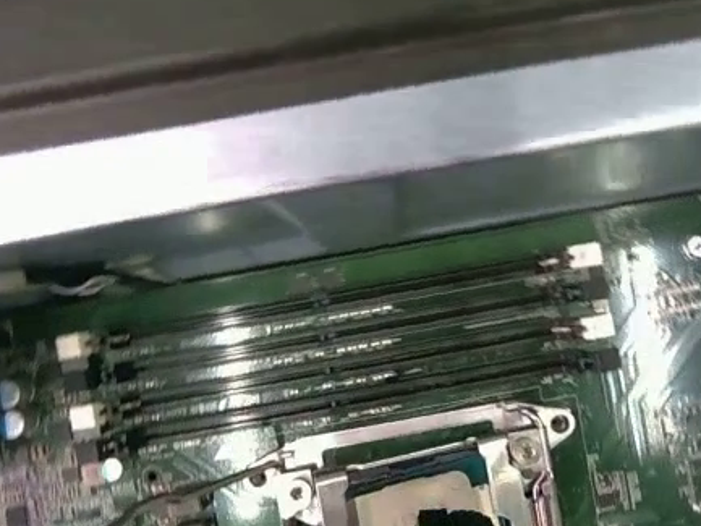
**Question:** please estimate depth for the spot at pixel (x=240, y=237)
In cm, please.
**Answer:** About 16.6 centimeters.

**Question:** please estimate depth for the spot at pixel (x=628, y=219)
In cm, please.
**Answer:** About 19.3 centimeters.

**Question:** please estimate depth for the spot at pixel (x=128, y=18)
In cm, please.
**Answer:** About 5.1 centimeters.

